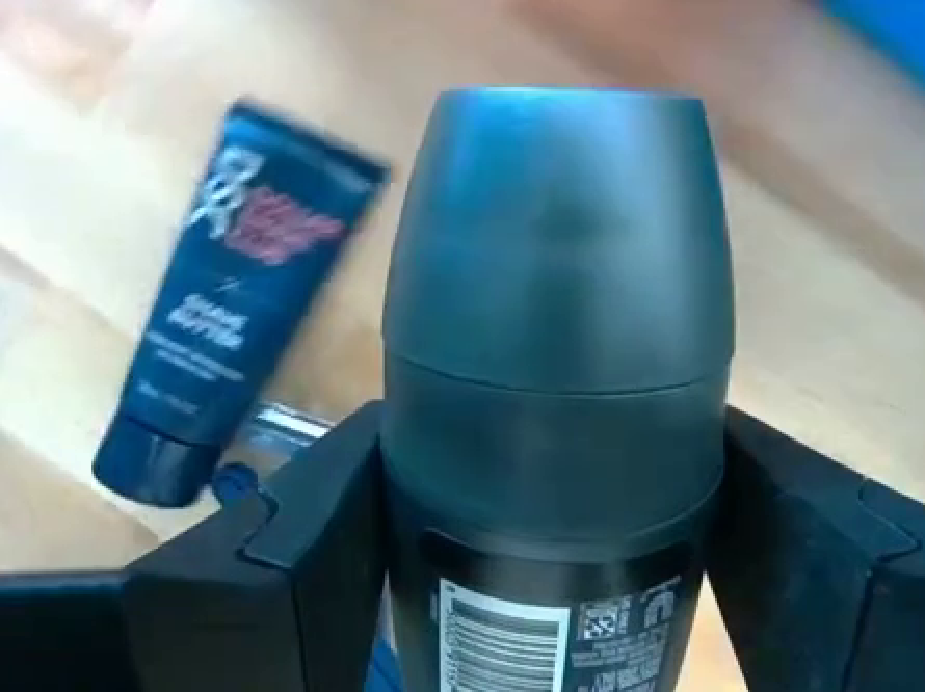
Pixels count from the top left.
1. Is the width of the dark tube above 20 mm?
Yes
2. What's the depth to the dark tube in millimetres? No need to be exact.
171 mm
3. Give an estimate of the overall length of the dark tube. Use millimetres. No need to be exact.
104 mm
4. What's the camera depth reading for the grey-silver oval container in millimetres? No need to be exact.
71 mm
